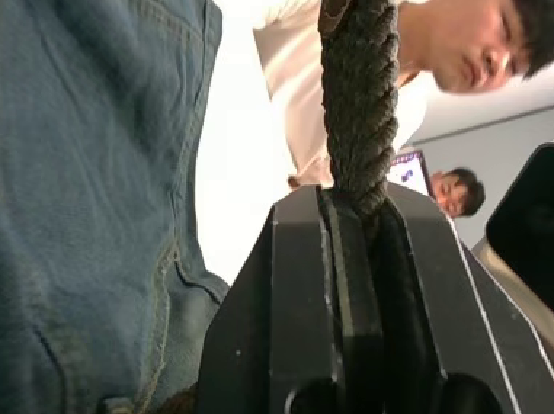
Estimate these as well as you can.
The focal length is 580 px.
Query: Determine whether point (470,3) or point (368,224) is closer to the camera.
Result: point (368,224)
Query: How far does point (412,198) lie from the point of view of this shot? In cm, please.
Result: about 8.0 cm
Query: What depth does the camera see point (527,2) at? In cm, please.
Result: about 82.5 cm
